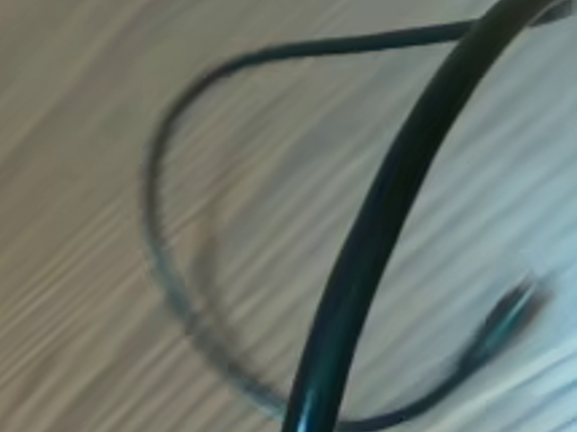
- Which one is farther, camera-wise: point (38, 60) or point (347, 146)?
- Point (38, 60).
- Point (422, 331) is less than 14 cm from camera, true? Yes or no?
- No.
- How far does the camera sit from point (36, 207)? Use centimetres.
- Approx. 40.6 cm.
- In three-dimensional space, how far apart are point (347, 146) and point (38, 60)? Use centimetres.
- Approx. 17.0 cm.
- What's the distance from my viewpoint to point (87, 352)? Use centimetres.
- Approx. 38.2 cm.
- Checking: how far is point (95, 216) from my camera right now? Use centimetres.
- Approx. 38.9 cm.
- What's the spatial distance between point (422, 331) and point (36, 207)? Use centimetres.
- Approx. 19.5 cm.
